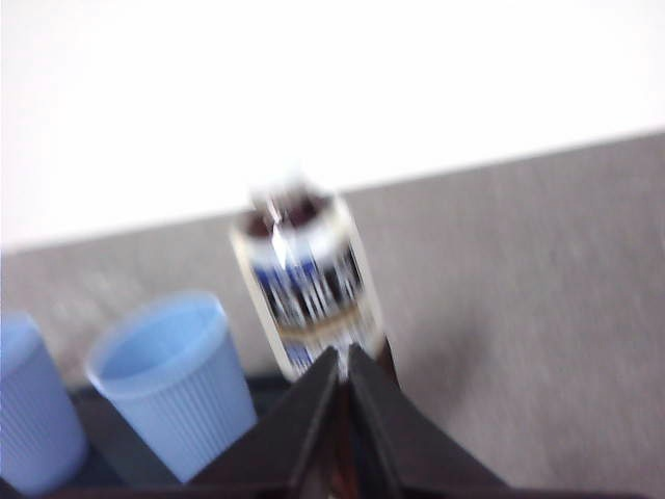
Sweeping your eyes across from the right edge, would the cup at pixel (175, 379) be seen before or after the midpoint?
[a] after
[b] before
a
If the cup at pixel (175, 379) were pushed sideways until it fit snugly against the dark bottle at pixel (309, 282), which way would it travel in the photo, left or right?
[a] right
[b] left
a
